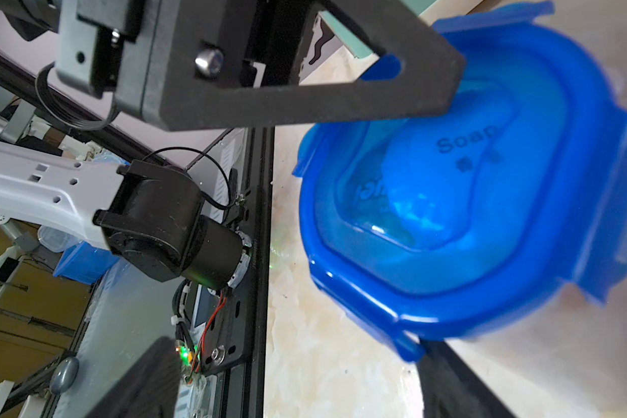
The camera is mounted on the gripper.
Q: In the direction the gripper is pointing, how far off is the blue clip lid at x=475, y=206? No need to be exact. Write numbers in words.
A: One centimetre.
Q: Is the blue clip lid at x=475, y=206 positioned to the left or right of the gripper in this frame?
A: Right.
